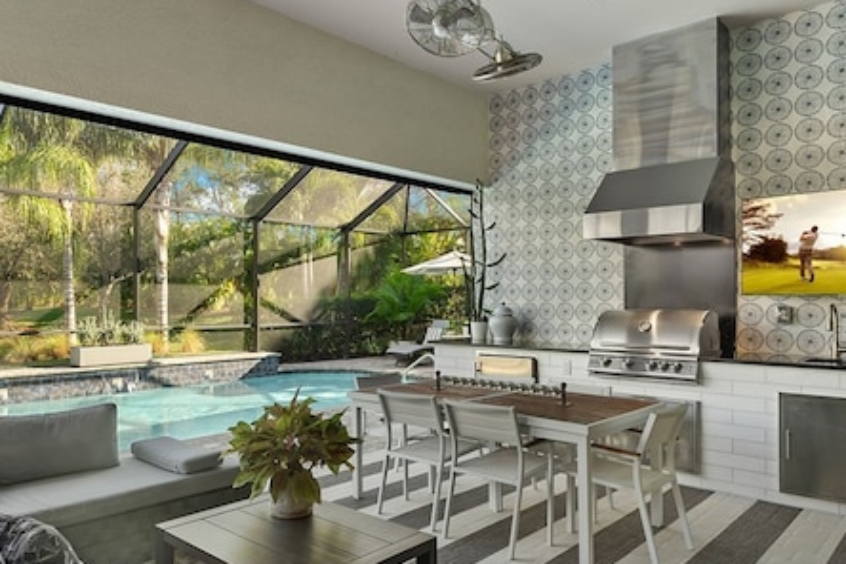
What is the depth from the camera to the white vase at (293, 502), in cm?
252.7
